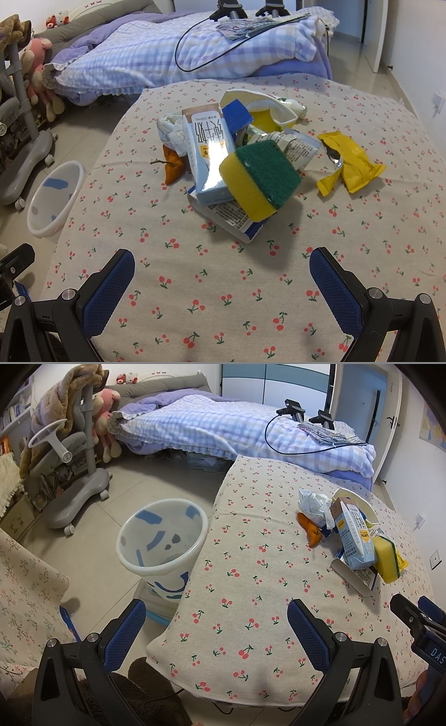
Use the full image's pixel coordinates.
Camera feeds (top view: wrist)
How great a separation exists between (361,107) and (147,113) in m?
0.512

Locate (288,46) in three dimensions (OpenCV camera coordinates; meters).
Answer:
(0.151, -0.320, 0.338)

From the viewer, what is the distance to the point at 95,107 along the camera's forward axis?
1.304 metres

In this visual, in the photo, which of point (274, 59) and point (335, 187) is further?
point (274, 59)

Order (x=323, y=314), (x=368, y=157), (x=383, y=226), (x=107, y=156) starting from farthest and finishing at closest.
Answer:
(x=107, y=156)
(x=368, y=157)
(x=383, y=226)
(x=323, y=314)

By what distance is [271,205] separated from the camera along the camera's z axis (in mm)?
136

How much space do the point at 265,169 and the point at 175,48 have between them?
0.615 metres

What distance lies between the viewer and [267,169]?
5.90 inches

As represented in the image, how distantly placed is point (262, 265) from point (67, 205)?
1.068 ft

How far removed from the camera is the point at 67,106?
4.306ft

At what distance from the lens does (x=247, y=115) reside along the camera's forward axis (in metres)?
0.240

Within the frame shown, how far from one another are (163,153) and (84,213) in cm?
16.5

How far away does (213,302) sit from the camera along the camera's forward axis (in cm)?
16.1

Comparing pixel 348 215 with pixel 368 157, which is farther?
pixel 368 157

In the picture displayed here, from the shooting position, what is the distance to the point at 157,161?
0.957 feet

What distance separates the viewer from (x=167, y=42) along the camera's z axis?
524 mm

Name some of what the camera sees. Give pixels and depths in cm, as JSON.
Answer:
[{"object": "white-yellow cup", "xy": [265, 108], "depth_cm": 27.2}, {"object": "orange peel", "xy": [173, 167], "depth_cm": 26.0}, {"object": "blue milk carton", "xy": [209, 156], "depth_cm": 18.9}, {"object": "yellow-green sponge", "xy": [259, 181], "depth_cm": 13.9}, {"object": "flat box", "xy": [234, 220], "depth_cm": 18.8}, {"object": "yellow wrapper", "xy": [351, 164], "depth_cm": 22.7}]

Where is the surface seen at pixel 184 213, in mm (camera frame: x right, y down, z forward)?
(-46, 33, 228)
